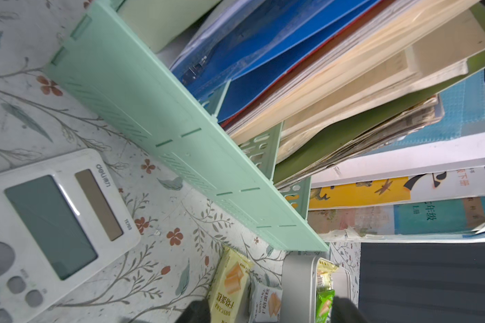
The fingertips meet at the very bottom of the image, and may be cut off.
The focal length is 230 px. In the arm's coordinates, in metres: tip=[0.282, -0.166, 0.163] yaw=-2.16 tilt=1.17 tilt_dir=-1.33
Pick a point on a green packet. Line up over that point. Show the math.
Green packet: at (324, 296)
Where the gripper would land: (97, 283)
Gap right in the image ≈ 0.341 m
Gap up in the image ≈ -0.053 m
Image right, in the arm's axes = (cos(yaw), sin(yaw)) = (cos(-2.16), sin(-2.16)) = (-0.556, -0.831)
Image up, in the arm's axes = (-sin(yaw), cos(yaw)) = (0.831, -0.556)
Move = gap right * image right + gap up * image up = 0.341 * (-0.556, -0.831) + (-0.053) * (0.831, -0.556) = (-0.234, -0.254) m
Goal = tip + move = (0.282, -0.166) + (-0.234, -0.254) = (0.048, -0.420) m
Length of the move = sqrt((-0.234)^2 + (-0.254)^2) = 0.345 m
Lined up already (within 0.02 m)? 0.345 >= 0.02, so no
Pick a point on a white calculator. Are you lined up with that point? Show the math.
White calculator: at (35, 224)
Where the gripper would land: (97, 283)
Gap right in the image ≈ -0.046 m
Gap up in the image ≈ 0.036 m
Image right, in the arm's axes = (cos(yaw), sin(yaw)) = (cos(-2.16), sin(-2.16)) = (-0.556, -0.831)
Image up, in the arm's axes = (-sin(yaw), cos(yaw)) = (0.831, -0.556)
Move = gap right * image right + gap up * image up = -0.046 * (-0.556, -0.831) + 0.036 * (0.831, -0.556) = (0.055, 0.018) m
Goal = tip + move = (0.282, -0.166) + (0.055, 0.018) = (0.337, -0.148) m
Length of the move = sqrt(0.055^2 + 0.018^2) = 0.058 m
Lined up (within 0.02 m)? 0.058 >= 0.02, so no
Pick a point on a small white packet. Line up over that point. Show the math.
Small white packet: at (266, 296)
Where the gripper would land: (97, 283)
Gap right in the image ≈ 0.196 m
Gap up in the image ≈ -0.034 m
Image right, in the arm's axes = (cos(yaw), sin(yaw)) = (cos(-2.16), sin(-2.16)) = (-0.556, -0.831)
Image up, in the arm's axes = (-sin(yaw), cos(yaw)) = (0.831, -0.556)
Move = gap right * image right + gap up * image up = 0.196 * (-0.556, -0.831) + (-0.034) * (0.831, -0.556) = (-0.137, -0.144) m
Goal = tip + move = (0.282, -0.166) + (-0.137, -0.144) = (0.145, -0.310) m
Length of the move = sqrt((-0.137)^2 + (-0.144)^2) = 0.199 m
Lined up already (within 0.02 m)? 0.199 >= 0.02, so no
